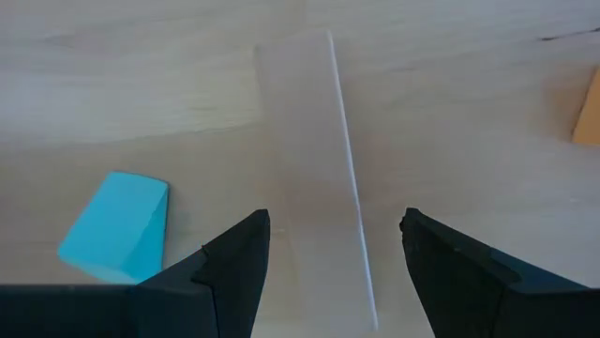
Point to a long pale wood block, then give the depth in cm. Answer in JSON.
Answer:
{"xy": [309, 141], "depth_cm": 13.0}

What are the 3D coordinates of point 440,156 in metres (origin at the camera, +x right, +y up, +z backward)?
(0.057, 0.007, -0.124)

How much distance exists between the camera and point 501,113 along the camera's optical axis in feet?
0.39

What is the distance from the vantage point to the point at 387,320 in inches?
5.57

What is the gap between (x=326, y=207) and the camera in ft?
0.44

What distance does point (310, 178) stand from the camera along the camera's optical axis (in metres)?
0.13

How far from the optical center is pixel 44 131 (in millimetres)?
145

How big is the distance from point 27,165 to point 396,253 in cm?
18.4

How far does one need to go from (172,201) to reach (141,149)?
28mm

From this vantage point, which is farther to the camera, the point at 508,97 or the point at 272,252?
the point at 272,252

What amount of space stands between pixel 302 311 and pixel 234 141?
87mm

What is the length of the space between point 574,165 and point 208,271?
0.14m

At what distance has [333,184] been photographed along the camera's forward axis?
0.13 metres

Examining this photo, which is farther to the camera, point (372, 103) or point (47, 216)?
point (47, 216)

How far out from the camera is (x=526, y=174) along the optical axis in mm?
122

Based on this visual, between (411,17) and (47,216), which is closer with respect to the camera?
(411,17)

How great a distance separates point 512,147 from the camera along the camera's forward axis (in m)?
0.12

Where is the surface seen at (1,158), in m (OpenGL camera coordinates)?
(-0.151, 0.007, -0.151)

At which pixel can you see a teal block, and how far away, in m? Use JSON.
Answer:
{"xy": [117, 225], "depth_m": 0.133}
